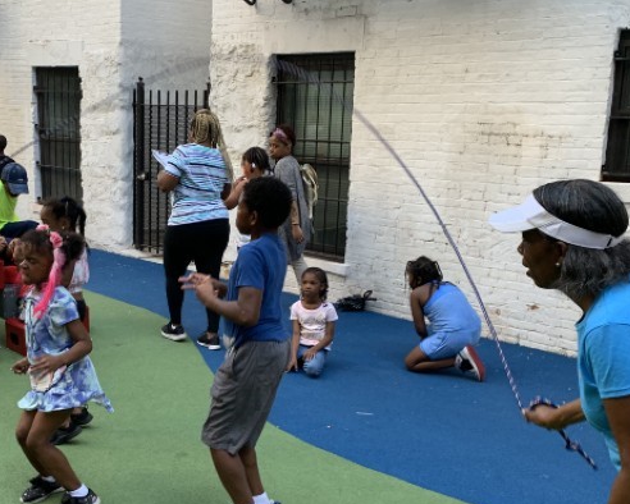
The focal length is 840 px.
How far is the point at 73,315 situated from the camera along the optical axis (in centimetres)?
380

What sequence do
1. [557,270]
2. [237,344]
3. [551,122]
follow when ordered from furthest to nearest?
[551,122] > [237,344] > [557,270]

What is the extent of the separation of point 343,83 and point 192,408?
167 inches

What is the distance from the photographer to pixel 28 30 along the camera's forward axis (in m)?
12.0

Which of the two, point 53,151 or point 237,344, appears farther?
point 53,151

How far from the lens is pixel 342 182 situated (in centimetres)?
882

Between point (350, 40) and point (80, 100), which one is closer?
point (350, 40)

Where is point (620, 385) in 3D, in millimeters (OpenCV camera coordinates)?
(702, 310, 1987)

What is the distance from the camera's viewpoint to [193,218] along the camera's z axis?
22.5 feet

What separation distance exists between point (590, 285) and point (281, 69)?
23.8 ft

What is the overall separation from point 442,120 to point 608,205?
5636 mm

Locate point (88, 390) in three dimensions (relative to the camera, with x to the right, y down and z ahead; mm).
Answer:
(-1074, 661, 3887)

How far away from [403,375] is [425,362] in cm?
20

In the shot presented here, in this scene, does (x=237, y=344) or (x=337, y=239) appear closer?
(x=237, y=344)

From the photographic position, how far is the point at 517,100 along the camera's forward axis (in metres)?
7.22

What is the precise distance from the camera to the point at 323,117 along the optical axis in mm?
8827

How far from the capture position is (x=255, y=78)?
9106 millimetres

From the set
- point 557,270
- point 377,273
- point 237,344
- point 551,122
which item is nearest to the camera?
point 557,270

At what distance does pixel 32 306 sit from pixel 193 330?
3.71 meters

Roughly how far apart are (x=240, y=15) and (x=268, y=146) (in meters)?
1.61

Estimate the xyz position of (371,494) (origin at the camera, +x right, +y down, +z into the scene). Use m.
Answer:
(0.30, 1.28, 4.39)

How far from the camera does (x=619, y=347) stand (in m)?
2.00

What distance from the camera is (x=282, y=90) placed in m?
9.12
